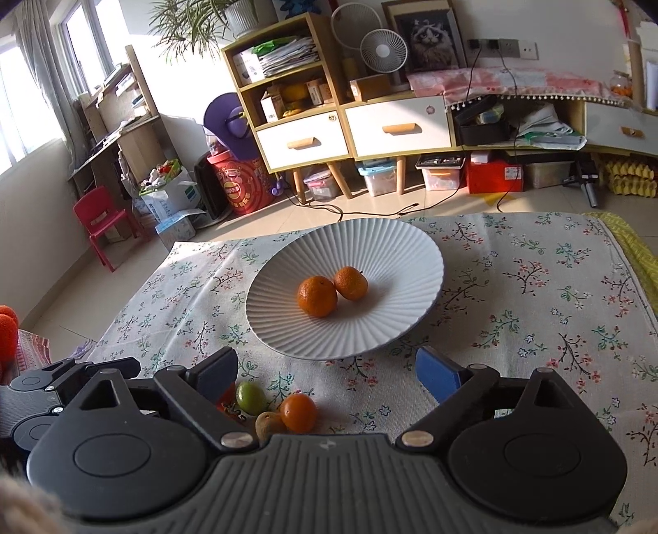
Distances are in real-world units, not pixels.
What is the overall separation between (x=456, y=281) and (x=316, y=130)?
960 millimetres

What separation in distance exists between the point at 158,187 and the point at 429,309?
1608 mm

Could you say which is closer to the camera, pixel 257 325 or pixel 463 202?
pixel 257 325

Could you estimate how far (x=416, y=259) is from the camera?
306 millimetres

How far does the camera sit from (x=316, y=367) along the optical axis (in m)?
0.272

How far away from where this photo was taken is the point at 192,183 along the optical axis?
1458 mm

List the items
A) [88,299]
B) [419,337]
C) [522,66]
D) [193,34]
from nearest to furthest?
[419,337] < [522,66] < [193,34] < [88,299]

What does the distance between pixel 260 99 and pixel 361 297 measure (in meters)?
1.132

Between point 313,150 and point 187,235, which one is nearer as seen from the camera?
point 313,150

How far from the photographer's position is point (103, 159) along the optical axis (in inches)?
61.14

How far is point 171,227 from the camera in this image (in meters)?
1.411

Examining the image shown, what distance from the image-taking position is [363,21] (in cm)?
87.7

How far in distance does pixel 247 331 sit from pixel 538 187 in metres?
1.162

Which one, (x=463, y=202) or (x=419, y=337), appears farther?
(x=463, y=202)

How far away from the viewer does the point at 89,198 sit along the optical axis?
1.525 metres

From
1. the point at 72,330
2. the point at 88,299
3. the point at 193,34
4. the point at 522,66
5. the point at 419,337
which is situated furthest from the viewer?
the point at 88,299

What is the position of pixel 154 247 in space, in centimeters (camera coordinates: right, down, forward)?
(-100.0, -18.5, 158.3)

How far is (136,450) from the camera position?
1.68 inches

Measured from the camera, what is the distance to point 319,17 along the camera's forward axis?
813 millimetres

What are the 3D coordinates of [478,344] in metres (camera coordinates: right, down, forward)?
(0.132, 0.057, 0.237)

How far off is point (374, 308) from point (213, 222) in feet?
4.490

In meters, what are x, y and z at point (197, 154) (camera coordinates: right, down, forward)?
(-0.757, -0.736, 1.585)

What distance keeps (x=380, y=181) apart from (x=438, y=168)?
25.0cm
